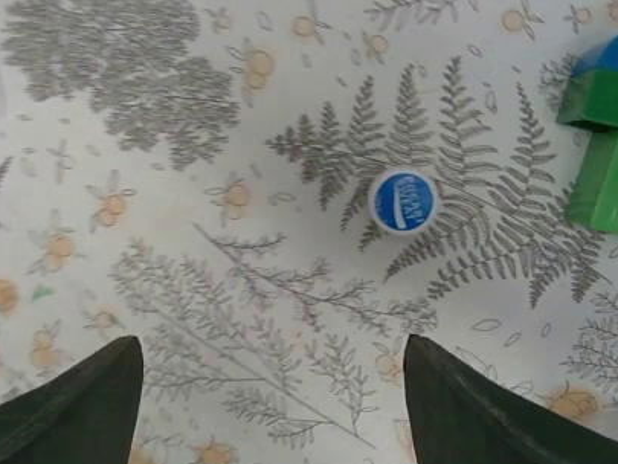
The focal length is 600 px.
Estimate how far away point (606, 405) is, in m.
0.27
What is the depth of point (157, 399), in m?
0.31
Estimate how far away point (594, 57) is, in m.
0.23
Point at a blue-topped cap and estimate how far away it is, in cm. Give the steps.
Pixel: (402, 194)
Endpoints: (370, 201), (437, 201)
Span in the image = 437 - 370 = 67 px
True span ≈ 2.9 cm
Distance = focal length * true span / span in the image = 600 * 2.9 / 67 = 26.0 cm
